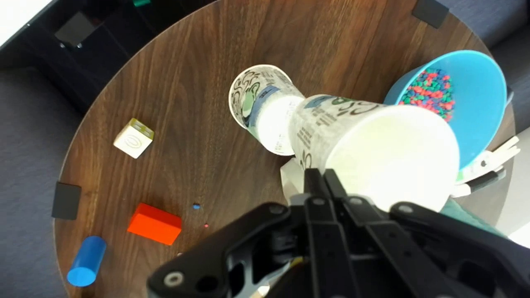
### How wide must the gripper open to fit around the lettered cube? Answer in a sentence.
The real-world width of the lettered cube is close to 33 millimetres.

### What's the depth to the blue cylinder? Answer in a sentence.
From where the picture was taken, the blue cylinder is about 368 millimetres away.

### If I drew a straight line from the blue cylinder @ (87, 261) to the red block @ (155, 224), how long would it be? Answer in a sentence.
distance from the blue cylinder to the red block is roughly 86 millimetres

